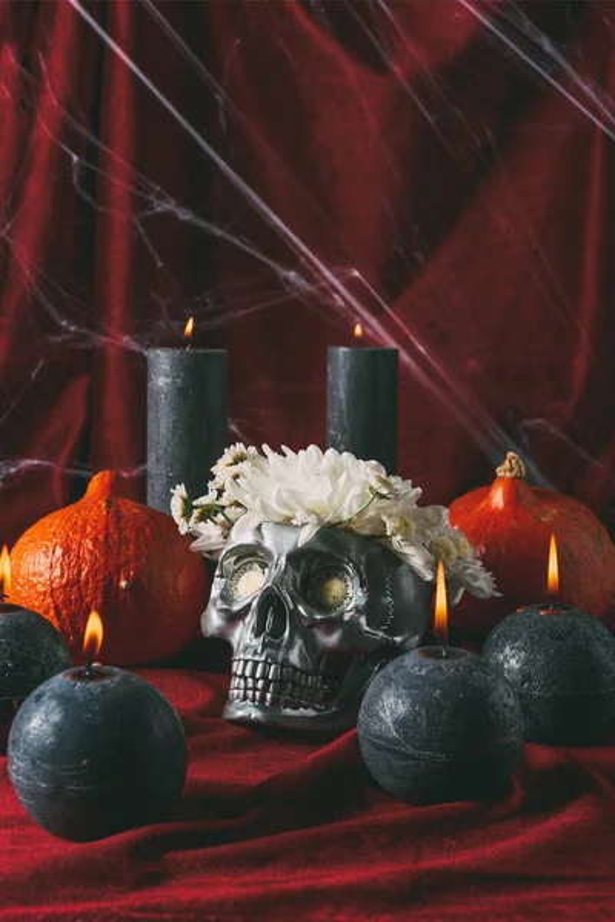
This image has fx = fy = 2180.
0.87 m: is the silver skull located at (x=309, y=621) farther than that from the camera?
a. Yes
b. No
a
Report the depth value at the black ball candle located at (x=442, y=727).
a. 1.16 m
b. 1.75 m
a
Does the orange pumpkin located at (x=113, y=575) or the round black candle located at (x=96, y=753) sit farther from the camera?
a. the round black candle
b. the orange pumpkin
b
